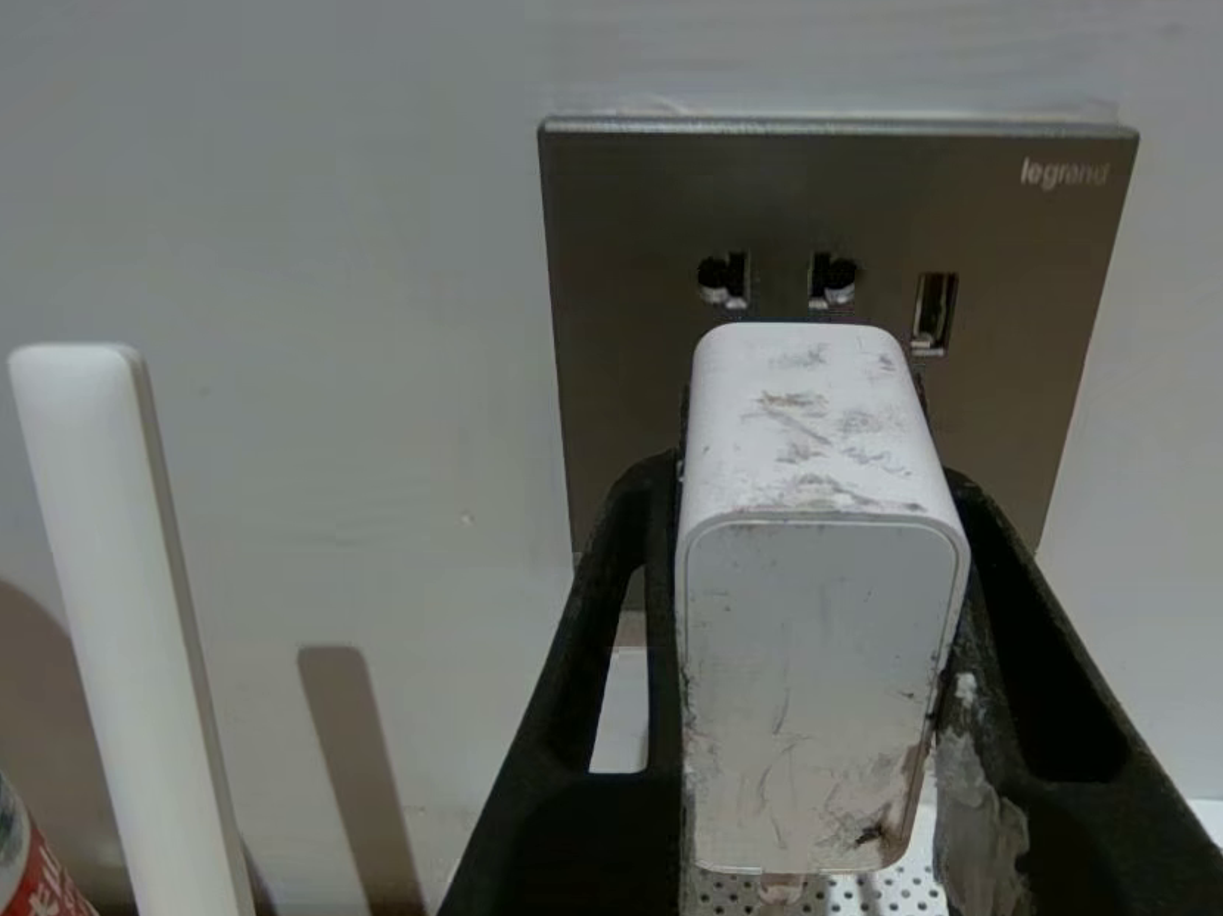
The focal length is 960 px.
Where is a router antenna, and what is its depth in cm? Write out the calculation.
Pixel: (124, 651)
Edges: (86, 695), (202, 669)
Size in pixels = √((202 − 86)² + (695 − 669)²) = 119 px
True size ≈ 1.4 cm
Distance from the camera = focal length × true size / size in pixels = 960 × 1.4 / 119 = 11.3 cm
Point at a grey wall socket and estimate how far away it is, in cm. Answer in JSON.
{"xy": [653, 282], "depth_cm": 14.2}
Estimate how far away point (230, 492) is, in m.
0.173
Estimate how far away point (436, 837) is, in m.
0.226
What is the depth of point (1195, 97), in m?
0.139
